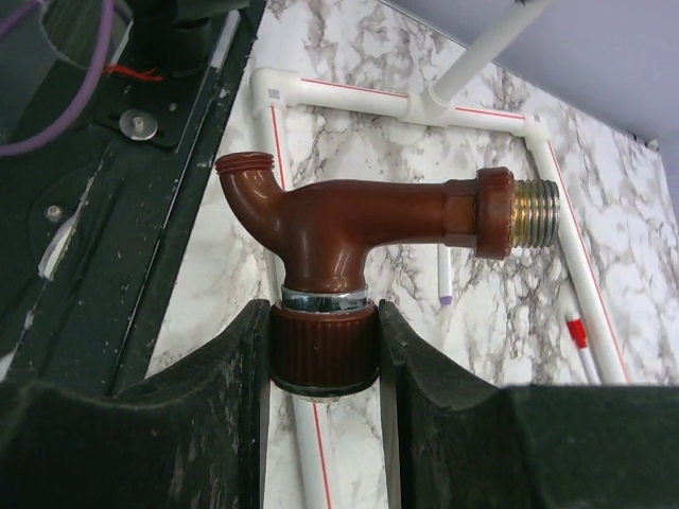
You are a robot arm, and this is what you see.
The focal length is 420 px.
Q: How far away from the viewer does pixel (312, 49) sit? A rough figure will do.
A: 47 centimeters
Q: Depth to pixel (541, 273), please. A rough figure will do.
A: 51 centimeters
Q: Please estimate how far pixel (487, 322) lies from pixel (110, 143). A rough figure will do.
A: 40 centimeters
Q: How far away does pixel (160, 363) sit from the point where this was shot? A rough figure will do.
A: 31 centimeters
